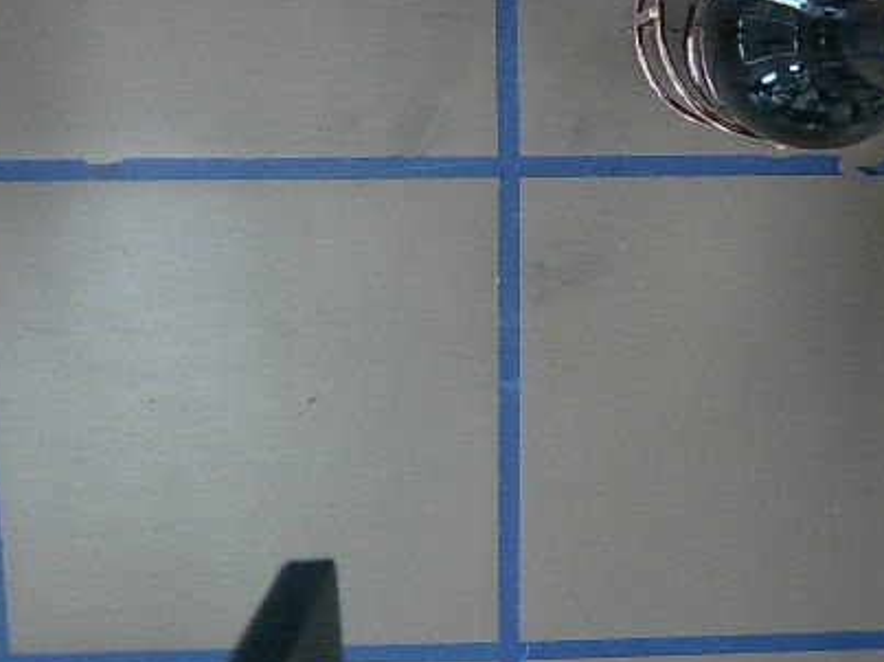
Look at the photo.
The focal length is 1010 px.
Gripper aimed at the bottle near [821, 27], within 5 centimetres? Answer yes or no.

No.

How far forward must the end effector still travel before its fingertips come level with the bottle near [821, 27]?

12.8 centimetres.

